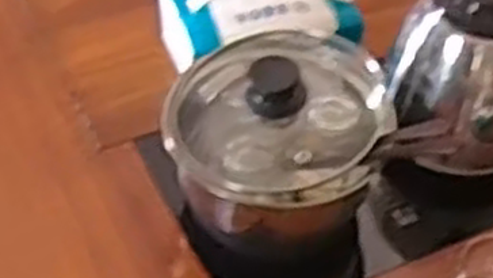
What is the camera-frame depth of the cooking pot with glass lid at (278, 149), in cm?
74.9
